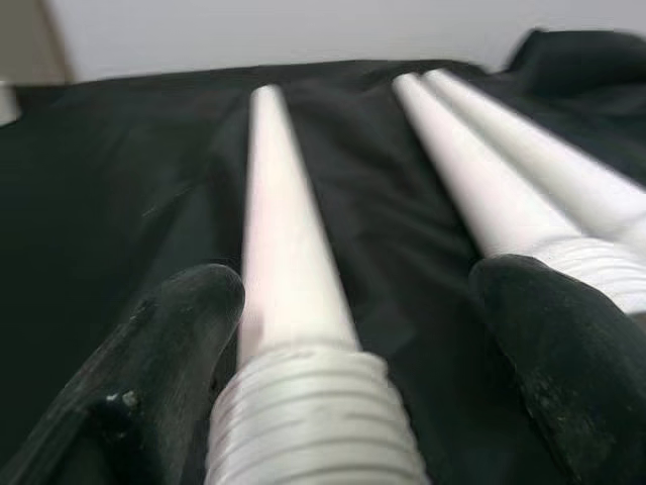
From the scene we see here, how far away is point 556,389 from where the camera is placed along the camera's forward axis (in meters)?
0.069

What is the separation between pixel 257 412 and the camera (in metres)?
0.098

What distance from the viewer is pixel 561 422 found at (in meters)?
0.067

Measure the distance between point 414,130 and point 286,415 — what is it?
0.283 meters

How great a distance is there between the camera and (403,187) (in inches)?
10.63

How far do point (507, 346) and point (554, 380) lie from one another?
1.6 centimetres

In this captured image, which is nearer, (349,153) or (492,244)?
(492,244)

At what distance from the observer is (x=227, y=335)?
9.1 cm

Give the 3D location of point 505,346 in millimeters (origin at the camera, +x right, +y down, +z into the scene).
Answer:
(39, 23, 86)

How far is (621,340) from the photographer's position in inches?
2.44

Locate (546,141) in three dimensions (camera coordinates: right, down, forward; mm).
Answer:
(131, -56, 240)

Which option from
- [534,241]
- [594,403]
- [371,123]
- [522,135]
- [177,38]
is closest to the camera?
[594,403]

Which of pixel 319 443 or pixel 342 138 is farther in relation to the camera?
pixel 342 138

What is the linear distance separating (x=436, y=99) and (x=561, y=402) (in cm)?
31.7

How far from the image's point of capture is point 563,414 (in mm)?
67

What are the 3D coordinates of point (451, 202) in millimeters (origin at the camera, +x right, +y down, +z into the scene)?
(76, -20, 243)

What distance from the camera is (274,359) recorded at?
110 millimetres

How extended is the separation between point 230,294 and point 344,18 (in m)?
0.526

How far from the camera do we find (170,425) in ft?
0.206

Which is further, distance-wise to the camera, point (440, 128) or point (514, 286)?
point (440, 128)

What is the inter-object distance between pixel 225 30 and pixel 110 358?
1.808ft

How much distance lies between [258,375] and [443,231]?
149 mm

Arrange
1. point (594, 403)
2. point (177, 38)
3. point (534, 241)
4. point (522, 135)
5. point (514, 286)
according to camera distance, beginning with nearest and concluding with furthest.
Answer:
point (594, 403), point (514, 286), point (534, 241), point (522, 135), point (177, 38)
